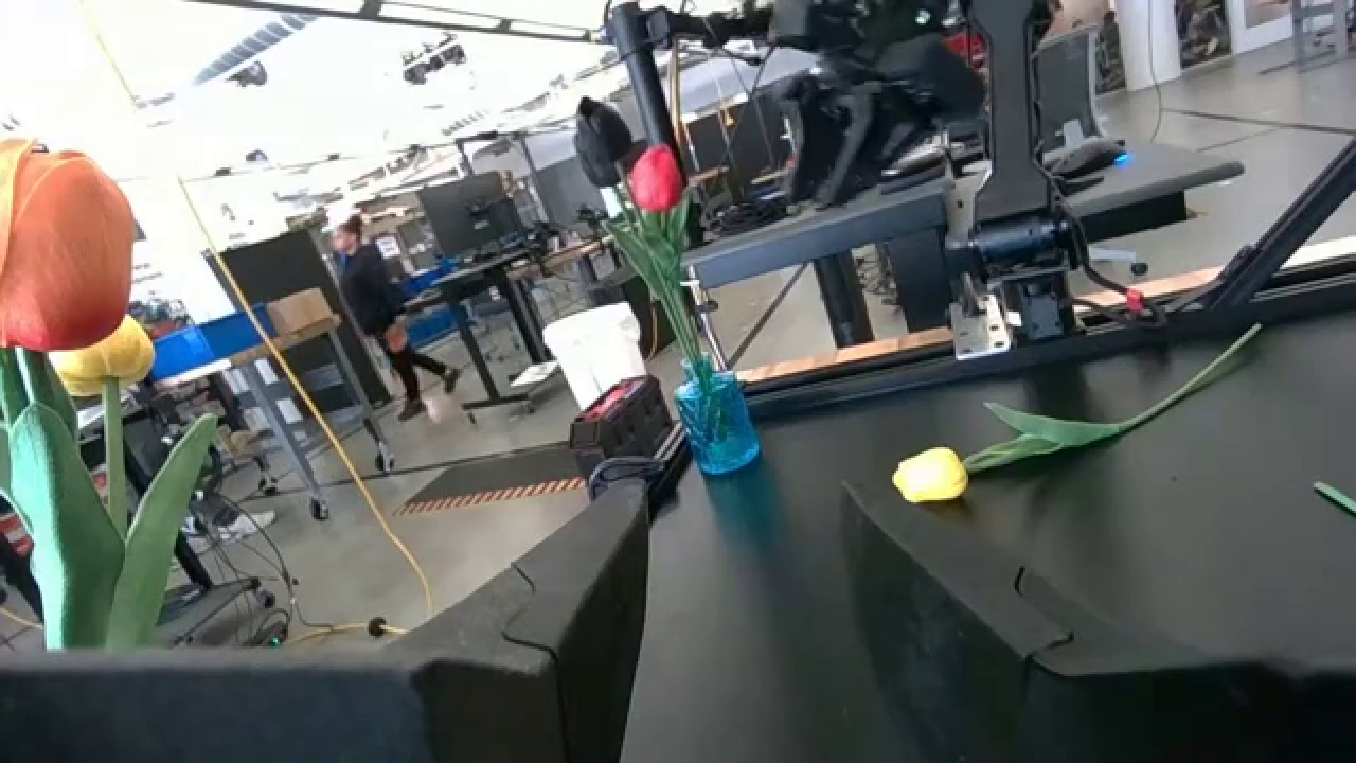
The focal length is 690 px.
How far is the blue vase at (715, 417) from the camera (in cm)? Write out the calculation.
Real size ≈ 10.0 cm
Edge pixels: (699, 369), (733, 469)
Size in the image = √((733 - 699)² + (469 - 369)²) = 106 px
Distance = focal length × real size / size in the image = 690 × 10.0 / 106 = 65.1 cm
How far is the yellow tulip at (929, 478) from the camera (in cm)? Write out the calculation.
Real size ≈ 3.5 cm
Edge pixels: (919, 453), (939, 500)
Size in the image = √((939 - 919)² + (500 - 453)²) = 51 px
Distance = focal length × real size / size in the image = 690 × 3.5 / 51 = 47.4 cm
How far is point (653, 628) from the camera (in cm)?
46.5
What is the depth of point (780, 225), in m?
1.064
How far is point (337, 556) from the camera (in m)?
3.126
